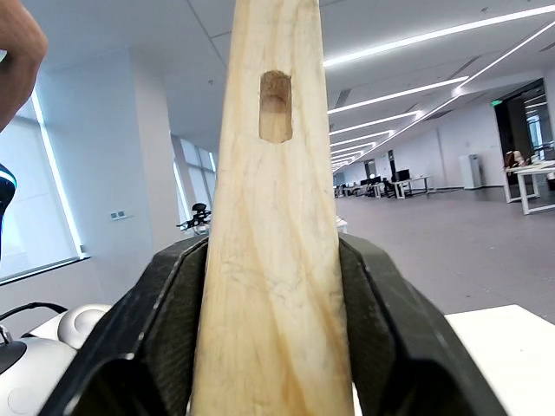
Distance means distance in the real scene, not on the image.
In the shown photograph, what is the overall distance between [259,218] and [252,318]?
28mm

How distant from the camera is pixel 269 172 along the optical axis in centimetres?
8.4

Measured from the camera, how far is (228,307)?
71mm

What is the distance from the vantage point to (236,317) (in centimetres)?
7.0

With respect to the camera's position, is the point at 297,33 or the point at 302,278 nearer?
the point at 302,278

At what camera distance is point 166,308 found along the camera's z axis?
58 mm

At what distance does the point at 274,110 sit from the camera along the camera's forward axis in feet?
0.312

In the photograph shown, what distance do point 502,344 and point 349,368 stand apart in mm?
681

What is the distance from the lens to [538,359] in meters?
0.472

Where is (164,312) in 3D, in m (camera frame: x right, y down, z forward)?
(-0.024, 0.019, 0.057)

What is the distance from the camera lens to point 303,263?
0.246ft

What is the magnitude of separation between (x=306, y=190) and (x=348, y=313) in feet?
0.124

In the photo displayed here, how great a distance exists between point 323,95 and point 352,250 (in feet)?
0.192

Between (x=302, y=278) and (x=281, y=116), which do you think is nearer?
(x=302, y=278)

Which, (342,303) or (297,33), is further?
(297,33)

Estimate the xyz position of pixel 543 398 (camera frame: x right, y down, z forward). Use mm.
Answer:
(420, 271, 396)

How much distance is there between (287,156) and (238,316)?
5.1cm

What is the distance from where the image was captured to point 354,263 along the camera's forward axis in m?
0.068

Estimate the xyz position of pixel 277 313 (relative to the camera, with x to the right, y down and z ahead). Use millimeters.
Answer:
(1, 24, 70)

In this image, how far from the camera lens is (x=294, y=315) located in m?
0.070

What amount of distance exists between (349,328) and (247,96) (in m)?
0.082
